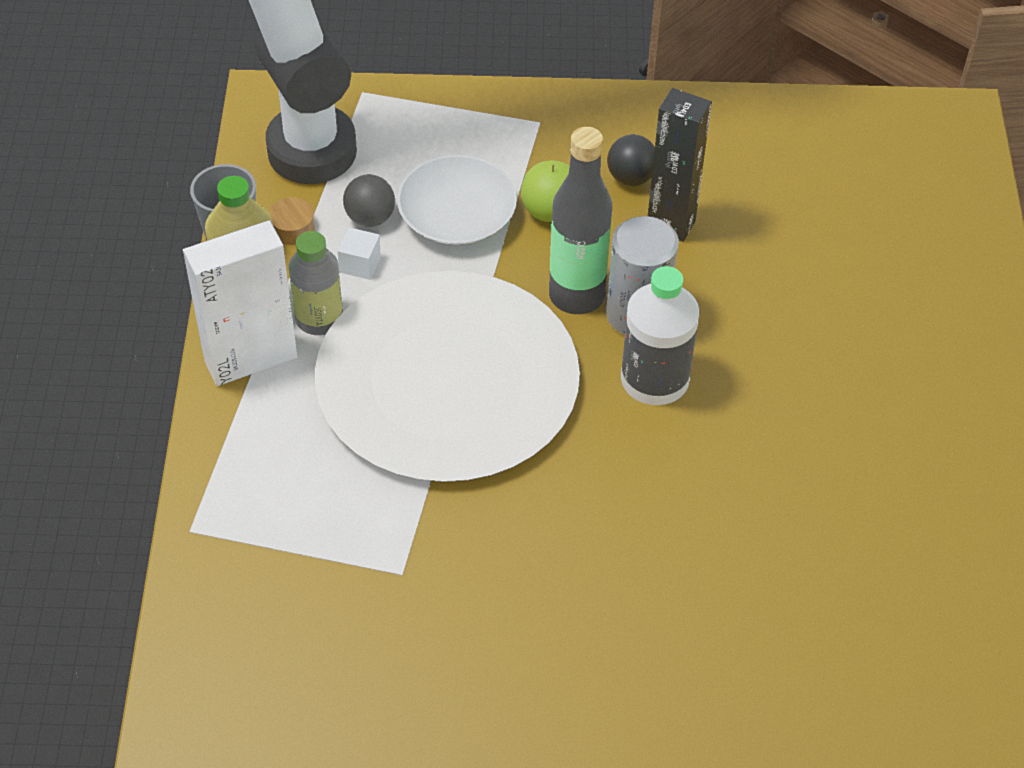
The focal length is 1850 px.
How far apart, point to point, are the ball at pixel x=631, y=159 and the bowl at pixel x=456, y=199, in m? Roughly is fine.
0.2
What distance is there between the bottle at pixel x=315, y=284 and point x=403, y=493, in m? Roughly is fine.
0.2
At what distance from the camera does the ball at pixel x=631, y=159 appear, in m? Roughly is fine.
2.0
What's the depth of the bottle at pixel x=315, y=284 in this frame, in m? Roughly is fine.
1.9
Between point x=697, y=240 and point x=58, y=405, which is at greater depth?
point x=58, y=405
